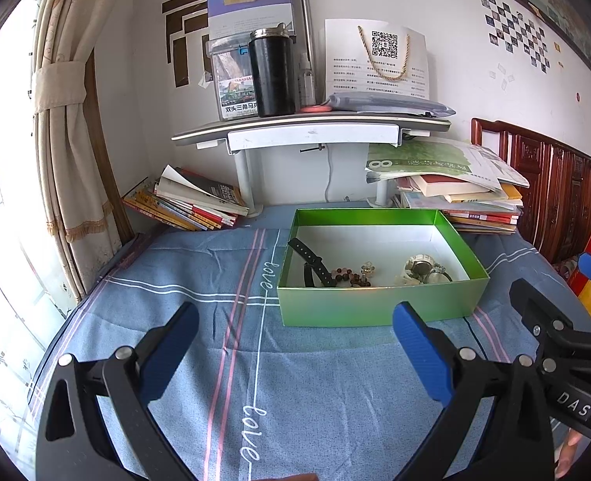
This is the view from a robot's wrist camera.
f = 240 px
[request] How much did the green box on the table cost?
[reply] The photo doesn't show what the green box cost, so I can't tell.
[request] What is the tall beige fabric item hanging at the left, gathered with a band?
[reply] A curtain
[request] i need the depth for the small white shelf at (314,131)
[inches] Leave out the unit.
[reply] 11.8
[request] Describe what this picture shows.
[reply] A gripper's black jaws with blue pads reach toward a table with a blue cloth, where a green box holds jewellery and watches in front of a raised shelf and piles of books and papers.
[request] For this image, determine the depth of the blue cloth at (314,397). [inches] Leave out the unit.
[reply] 8.5
[request] Let me check the distance from the blue cloth at (314,397) to the black watch strap at (314,266). [inches] Leave out the unit.
[reply] 6.2
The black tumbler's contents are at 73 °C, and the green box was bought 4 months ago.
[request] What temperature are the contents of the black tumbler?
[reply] The contents of the black tumbler are at 73 °C.
